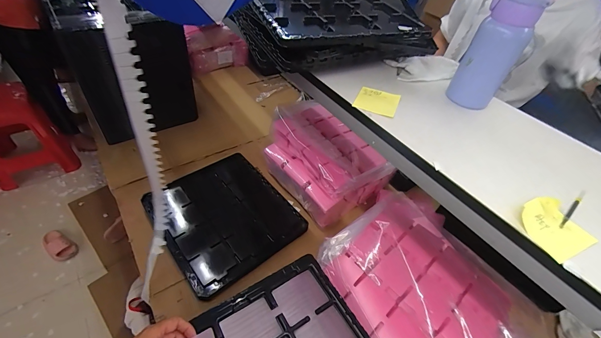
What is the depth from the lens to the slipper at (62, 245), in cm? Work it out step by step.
Edges: (44, 235), (73, 257)
True span parallel to the image plane ≈ 18.8 cm
Span in the image = √((73 − 44)² + (257 − 235)²) = 36 px
Focal length ≈ 280 px
Depth = focal length × true span ÷ span in the image = 280 × 18.8 ÷ 36 = 146.2 cm
